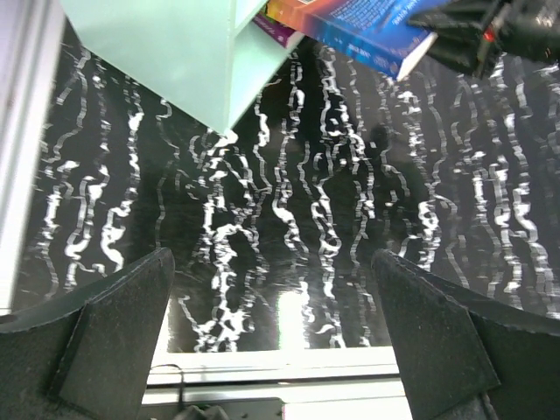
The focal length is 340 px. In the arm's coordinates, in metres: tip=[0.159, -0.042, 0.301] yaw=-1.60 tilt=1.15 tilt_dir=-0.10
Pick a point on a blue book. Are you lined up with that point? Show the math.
Blue book: pixel (370, 31)
Where the gripper would land if lowered vertically: (240, 291)
Offset right in the image ~ 0.127 m
Offset up in the image ~ 0.285 m
Image right, in the arm's axes = (cos(yaw), sin(yaw)) = (cos(-1.60), sin(-1.60)) = (-0.029, -1.000)
Image up, in the arm's axes = (-sin(yaw), cos(yaw)) = (1.000, -0.029)
Move = offset right * image right + offset up * image up = 0.127 * (-0.029, -1.000) + 0.285 * (1.000, -0.029) = (0.281, -0.135) m
Target = tip + move = (0.159, -0.042) + (0.281, -0.135) = (0.440, -0.177) m
Distance to move = sqrt(0.281**2 + (-0.135)**2) = 0.312 m
Lined up (within 0.02 m)? 0.312 >= 0.02, so no
